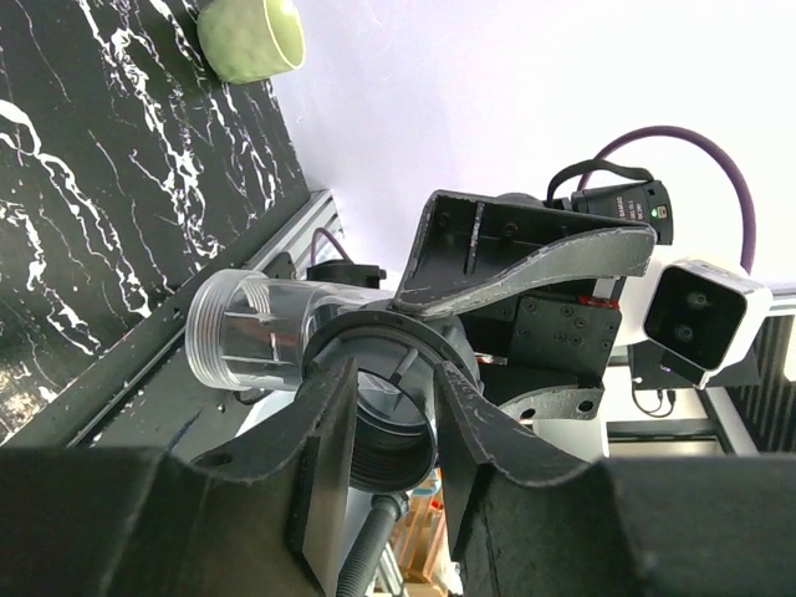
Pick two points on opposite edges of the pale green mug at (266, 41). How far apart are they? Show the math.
Physical size ≈ 11.5 cm
Opposite edges: (200, 41), (304, 41)
Apparent size = 304 - 200 = 104 px
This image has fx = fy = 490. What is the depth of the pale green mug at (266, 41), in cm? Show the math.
Distance = focal length · physical size / apparent size = 490 · 11.5 / 104 = 54.2 cm
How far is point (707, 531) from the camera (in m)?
0.030
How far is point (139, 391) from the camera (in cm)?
39.5
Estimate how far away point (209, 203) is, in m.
0.506
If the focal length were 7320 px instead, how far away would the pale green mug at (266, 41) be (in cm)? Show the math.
Distance = focal length · physical size / apparent size = 7320 · 11.5 / 104 = 809.4 cm
